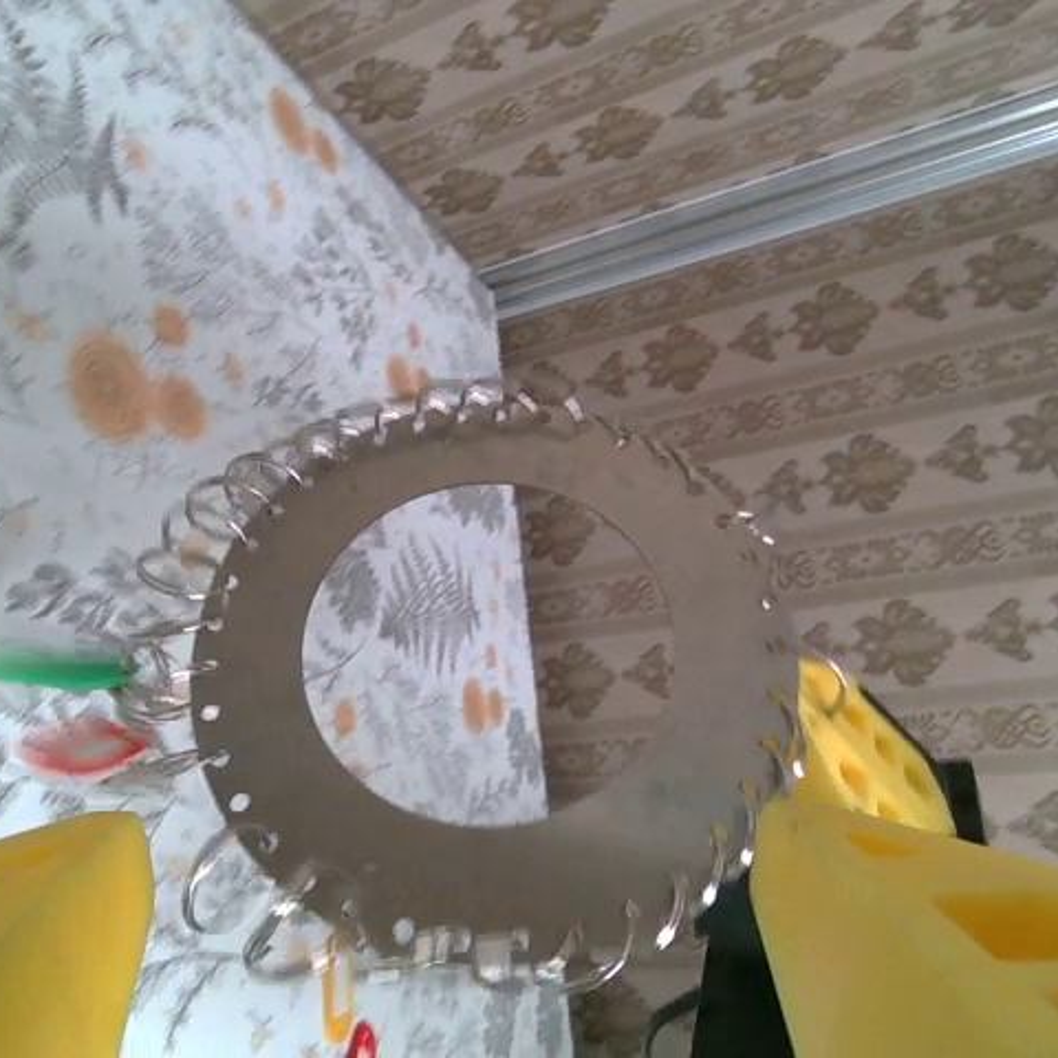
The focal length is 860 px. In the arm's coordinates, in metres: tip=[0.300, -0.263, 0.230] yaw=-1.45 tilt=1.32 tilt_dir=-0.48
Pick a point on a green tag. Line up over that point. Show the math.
Green tag: pixel (49, 657)
Spot straight below the gripper: left of the image
Offset right in the image ≈ 0.112 m
Offset up in the image ≈ 0.087 m
Image right, in the arm's axes = (cos(yaw), sin(yaw)) = (cos(-1.45), sin(-1.45)) = (0.121, -0.993)
Image up, in the arm's axes = (-sin(yaw), cos(yaw)) = (0.993, 0.121)
Move = offset right * image right + offset up * image up = 0.112 * (0.121, -0.993) + 0.087 * (0.993, 0.121) = (0.100, -0.101) m
New position = tip + move = (0.300, -0.263) + (0.100, -0.101) = (0.400, -0.364) m
Length of the move = sqrt(0.100^2 + (-0.101)^2) = 0.142 m
Lined up before moving (within 0.02 m)? 0.142 >= 0.02, so no
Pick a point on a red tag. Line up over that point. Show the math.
Red tag: pixel (87, 748)
Spot straight below the gripper: left of the image
Offset right in the image ≈ 0.135 m
Offset up in the image ≈ 0.060 m
Image right, in the arm's axes = (cos(yaw), sin(yaw)) = (cos(-1.45), sin(-1.45)) = (0.121, -0.993)
Image up, in the arm's axes = (-sin(yaw), cos(yaw)) = (0.993, 0.121)
Move = offset right * image right + offset up * image up = 0.135 * (0.121, -0.993) + 0.060 * (0.993, 0.121) = (0.076, -0.127) m
New position = tip + move = (0.300, -0.263) + (0.076, -0.127) = (0.376, -0.390) m
Length of the move = sqrt(0.076^2 + (-0.127)^2) = 0.148 m
Lined up before moving (within 0.02 m)? 0.148 >= 0.02, so no
